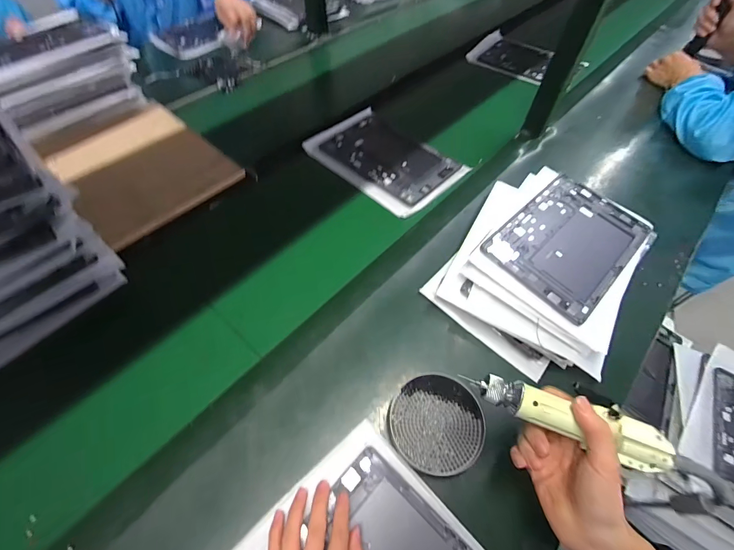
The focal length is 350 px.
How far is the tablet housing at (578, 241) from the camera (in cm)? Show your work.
Endpoints: (522, 205), (615, 280)
Physical size: about 18.5 cm
Size in the image = sqrt((615 - 522)^2 + (280 - 205)^2) = 119 px
Depth = focal length * physical size / size in the image = 350 * 18.5 / 119 = 54.4 cm
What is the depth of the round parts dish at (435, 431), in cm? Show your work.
Endpoints: (435, 373), (436, 477)
Physical size: about 12.9 cm
Size in the image = sqrt((436 - 435)^2 + (477 - 373)^2) = 104 px
Depth = focal length * physical size / size in the image = 350 * 12.9 / 104 = 43.4 cm
